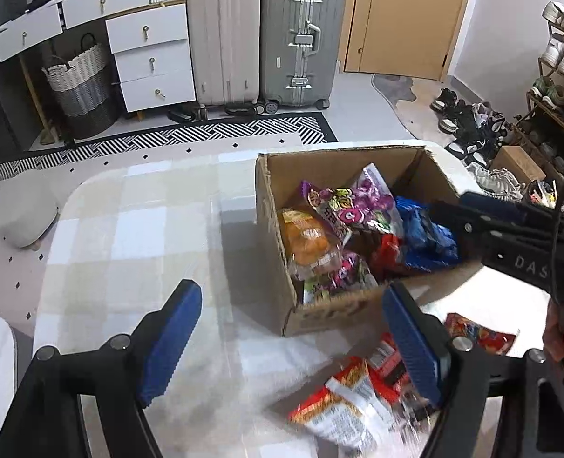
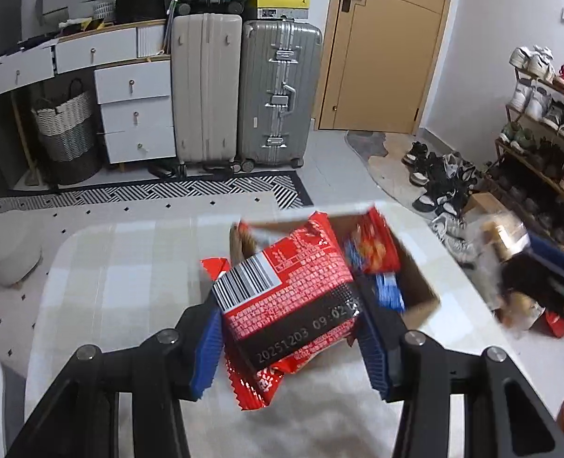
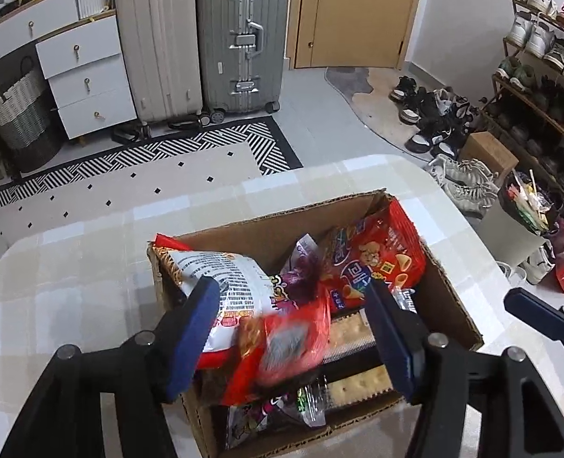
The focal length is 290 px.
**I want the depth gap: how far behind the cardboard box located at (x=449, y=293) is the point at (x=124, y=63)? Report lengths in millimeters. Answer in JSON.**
{"value_mm": 833}

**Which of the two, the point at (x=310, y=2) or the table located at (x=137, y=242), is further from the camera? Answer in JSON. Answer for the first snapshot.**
{"value": "point at (x=310, y=2)"}

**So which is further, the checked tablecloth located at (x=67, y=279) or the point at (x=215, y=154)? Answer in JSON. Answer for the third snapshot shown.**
{"value": "point at (x=215, y=154)"}

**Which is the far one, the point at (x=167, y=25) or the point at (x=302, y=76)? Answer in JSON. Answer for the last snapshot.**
{"value": "point at (x=302, y=76)"}

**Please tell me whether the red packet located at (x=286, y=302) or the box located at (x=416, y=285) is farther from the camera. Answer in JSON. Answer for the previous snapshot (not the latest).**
{"value": "box"}

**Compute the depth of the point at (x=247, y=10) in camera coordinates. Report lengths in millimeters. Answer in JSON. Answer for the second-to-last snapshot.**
{"value_mm": 1221}

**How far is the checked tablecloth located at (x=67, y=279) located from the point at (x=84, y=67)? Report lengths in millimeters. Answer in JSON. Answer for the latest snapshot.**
{"value_mm": 1243}

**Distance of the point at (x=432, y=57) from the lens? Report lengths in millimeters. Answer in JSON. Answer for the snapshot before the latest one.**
{"value_mm": 2134}

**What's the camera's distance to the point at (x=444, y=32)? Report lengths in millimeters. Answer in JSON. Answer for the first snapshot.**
{"value_mm": 1847}

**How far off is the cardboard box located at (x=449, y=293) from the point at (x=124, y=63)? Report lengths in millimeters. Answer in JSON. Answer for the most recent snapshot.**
{"value_mm": 1510}

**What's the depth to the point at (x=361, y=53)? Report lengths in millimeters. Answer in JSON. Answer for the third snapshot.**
{"value_mm": 2077}

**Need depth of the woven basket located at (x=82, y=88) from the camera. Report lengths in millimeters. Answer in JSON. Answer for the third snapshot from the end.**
{"value_mm": 1179}

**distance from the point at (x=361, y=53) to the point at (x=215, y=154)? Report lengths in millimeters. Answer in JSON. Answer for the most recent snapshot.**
{"value_mm": 1709}

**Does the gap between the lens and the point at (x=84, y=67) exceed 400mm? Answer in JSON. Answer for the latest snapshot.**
{"value": true}

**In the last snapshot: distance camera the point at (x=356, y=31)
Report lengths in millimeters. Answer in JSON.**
{"value_mm": 1879}

